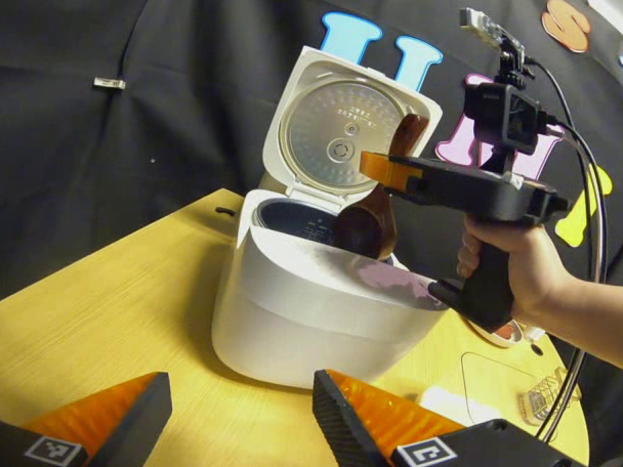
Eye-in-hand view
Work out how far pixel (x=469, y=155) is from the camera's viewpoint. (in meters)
around 0.808 meters
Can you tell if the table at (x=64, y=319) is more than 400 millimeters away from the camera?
no
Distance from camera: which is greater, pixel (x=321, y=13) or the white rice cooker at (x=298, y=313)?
pixel (x=321, y=13)
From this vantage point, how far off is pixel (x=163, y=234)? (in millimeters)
around 544 millimeters
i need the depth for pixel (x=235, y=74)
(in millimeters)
around 758 millimeters
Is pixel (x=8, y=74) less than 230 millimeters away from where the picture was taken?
no
